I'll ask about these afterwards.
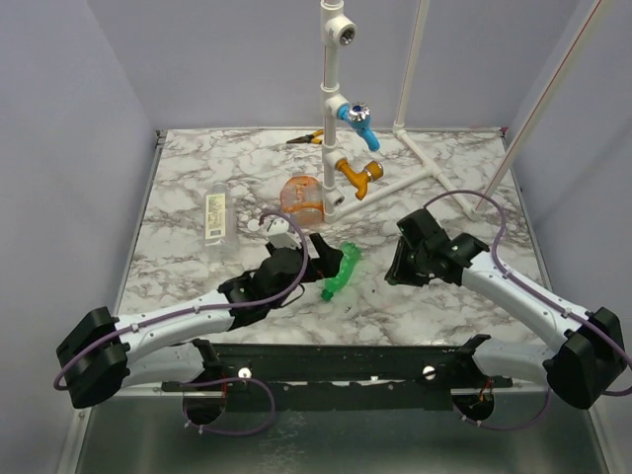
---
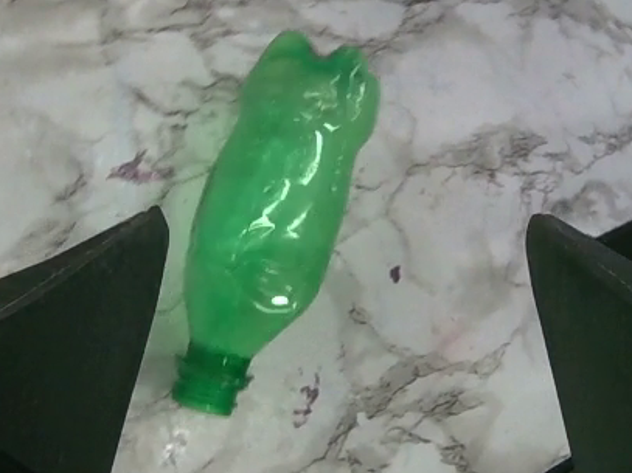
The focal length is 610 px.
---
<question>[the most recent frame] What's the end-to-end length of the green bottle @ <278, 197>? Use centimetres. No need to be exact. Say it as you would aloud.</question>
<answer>Sixteen centimetres</answer>
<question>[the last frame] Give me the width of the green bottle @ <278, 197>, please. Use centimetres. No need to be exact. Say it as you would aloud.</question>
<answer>Six centimetres</answer>
